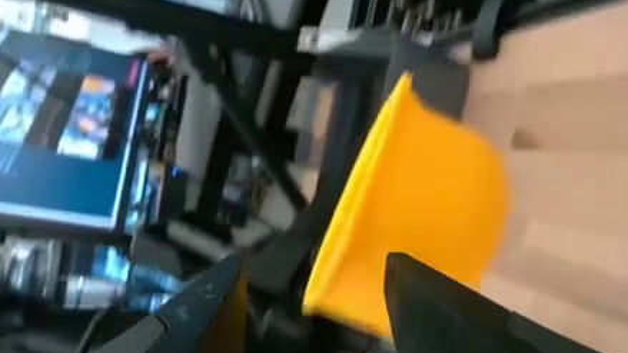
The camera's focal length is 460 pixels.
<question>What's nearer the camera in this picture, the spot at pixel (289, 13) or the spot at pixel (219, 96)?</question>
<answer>spot at pixel (219, 96)</answer>
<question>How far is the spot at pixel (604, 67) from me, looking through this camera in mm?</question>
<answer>301</answer>
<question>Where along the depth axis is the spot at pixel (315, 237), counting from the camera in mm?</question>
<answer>217</answer>
